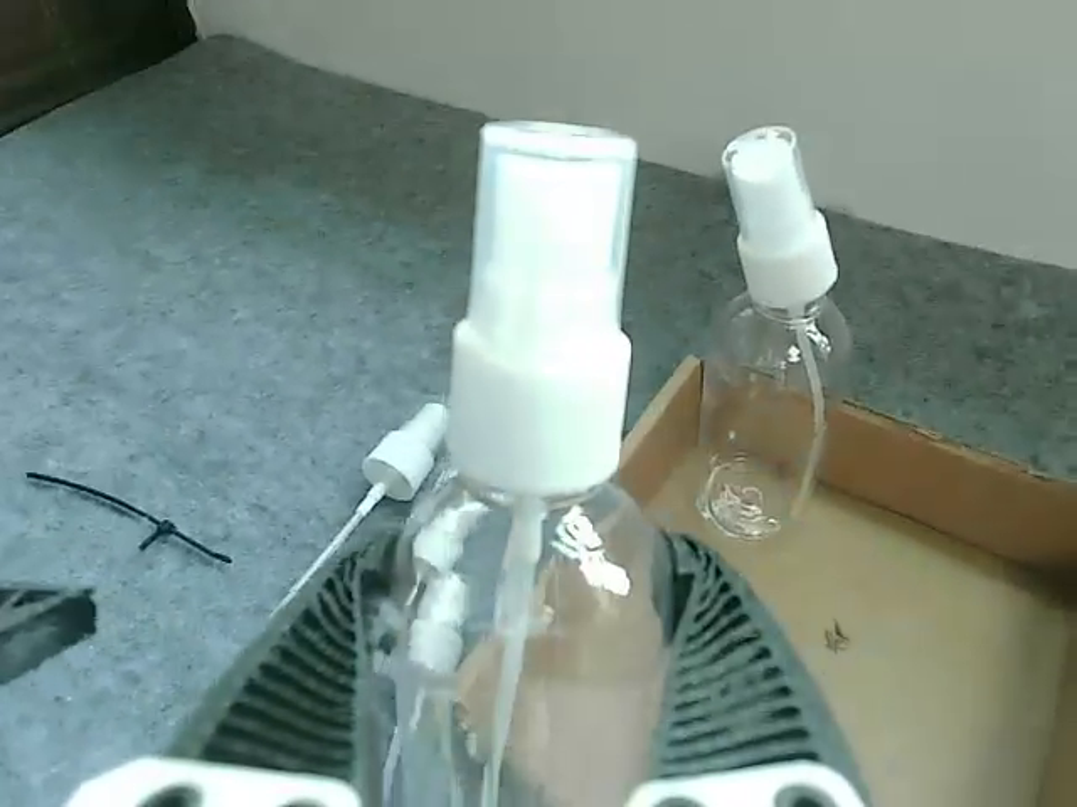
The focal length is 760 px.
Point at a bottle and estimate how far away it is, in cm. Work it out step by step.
Position in the image: (776, 360)
Opposite edges: (714, 328), (850, 340)
Apparent size = sqrt((850 - 714)^2 + (340 - 328)^2) = 137 px
Actual size: about 3.7 cm
Distance from the camera = focal length * actual size / apparent size = 760 * 3.7 / 137 = 20.5 cm
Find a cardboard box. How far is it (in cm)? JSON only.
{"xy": [933, 547], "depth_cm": 25.9}
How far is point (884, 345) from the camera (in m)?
0.326
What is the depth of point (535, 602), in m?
0.094
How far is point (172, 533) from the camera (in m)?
0.288
